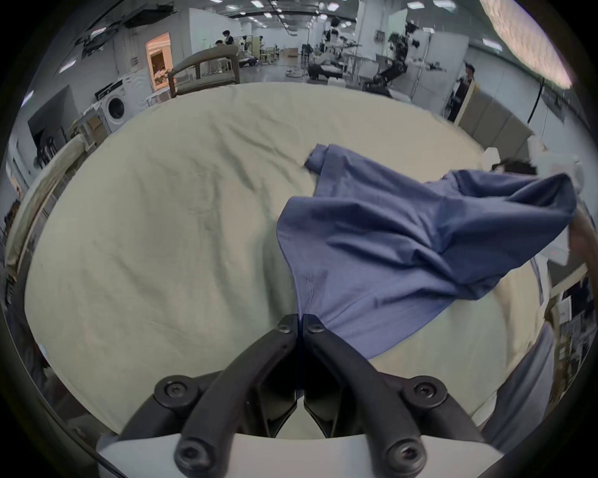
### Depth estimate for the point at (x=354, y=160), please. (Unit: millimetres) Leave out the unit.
239

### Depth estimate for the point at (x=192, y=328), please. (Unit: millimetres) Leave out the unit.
135

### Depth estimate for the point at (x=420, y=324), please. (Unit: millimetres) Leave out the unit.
149

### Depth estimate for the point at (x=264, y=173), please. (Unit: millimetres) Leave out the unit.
241

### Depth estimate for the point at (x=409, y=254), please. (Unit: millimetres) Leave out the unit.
185

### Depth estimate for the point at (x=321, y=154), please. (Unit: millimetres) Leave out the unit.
260

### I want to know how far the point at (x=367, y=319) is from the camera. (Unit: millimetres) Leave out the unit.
150

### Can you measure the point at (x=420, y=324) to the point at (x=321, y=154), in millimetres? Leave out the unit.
269

